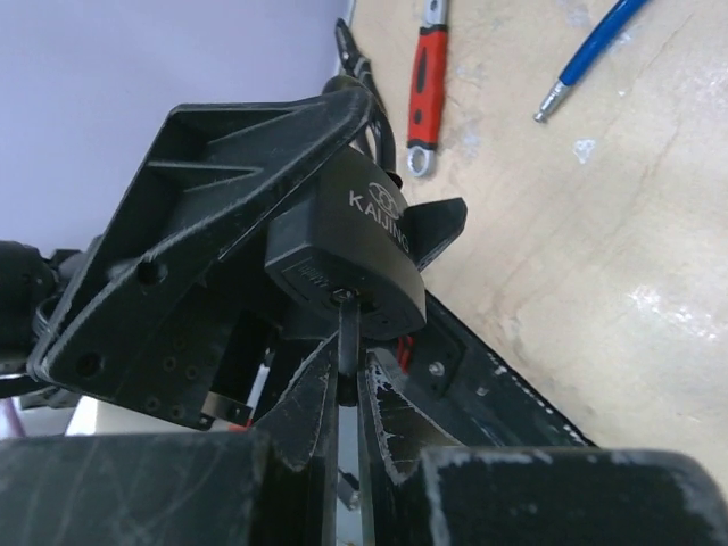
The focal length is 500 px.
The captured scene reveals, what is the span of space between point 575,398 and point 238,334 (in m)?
0.274

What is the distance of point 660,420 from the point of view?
0.319 m

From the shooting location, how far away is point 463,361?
455 millimetres

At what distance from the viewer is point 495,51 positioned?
402 millimetres

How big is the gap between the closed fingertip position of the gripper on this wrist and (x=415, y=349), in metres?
0.362

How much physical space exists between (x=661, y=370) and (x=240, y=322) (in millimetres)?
270

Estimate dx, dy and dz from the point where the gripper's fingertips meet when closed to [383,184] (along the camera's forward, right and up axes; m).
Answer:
(0.016, 0.011, 0.057)

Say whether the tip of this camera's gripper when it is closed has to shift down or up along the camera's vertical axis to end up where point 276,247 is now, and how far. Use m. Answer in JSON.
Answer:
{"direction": "up", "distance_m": 0.035}

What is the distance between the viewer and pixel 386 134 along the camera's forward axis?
0.521 m

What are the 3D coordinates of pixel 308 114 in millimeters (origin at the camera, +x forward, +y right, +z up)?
(148, -17, 47)

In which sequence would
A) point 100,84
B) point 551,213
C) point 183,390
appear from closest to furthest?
point 183,390 < point 551,213 < point 100,84

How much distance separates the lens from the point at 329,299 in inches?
5.83

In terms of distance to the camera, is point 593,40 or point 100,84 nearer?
point 593,40

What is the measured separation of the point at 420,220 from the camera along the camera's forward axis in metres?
0.181

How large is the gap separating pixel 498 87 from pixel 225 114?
300 mm

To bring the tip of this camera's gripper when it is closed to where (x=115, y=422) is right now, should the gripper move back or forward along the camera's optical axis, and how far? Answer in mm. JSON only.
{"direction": "forward", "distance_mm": 23}

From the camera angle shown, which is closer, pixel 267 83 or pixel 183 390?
pixel 183 390

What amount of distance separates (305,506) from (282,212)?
4.22 inches

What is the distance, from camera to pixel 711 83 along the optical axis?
282 mm

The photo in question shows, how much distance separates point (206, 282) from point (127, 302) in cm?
4.2

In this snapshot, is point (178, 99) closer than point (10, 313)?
No

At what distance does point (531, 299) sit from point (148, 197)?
31.1 cm

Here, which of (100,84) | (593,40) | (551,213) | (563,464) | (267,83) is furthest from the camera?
(267,83)

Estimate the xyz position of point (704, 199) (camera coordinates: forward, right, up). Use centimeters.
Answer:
(28.9, 19.9, 4.3)

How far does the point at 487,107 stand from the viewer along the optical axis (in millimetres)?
414

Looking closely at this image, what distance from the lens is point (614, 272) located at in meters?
0.337

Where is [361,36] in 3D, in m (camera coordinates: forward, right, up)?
(0.552, -0.003, 0.263)
